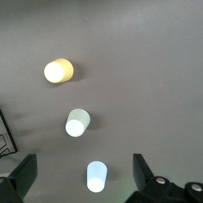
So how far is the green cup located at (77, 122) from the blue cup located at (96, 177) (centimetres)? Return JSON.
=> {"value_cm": 20.3}
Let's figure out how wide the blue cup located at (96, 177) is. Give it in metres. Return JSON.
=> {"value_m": 0.068}
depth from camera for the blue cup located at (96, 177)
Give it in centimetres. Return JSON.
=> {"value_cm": 54.0}
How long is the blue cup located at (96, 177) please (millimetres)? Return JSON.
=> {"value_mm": 106}
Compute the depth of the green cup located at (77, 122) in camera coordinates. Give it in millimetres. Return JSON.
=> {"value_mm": 485}
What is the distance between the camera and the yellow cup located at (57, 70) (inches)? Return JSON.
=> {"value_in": 17.8}
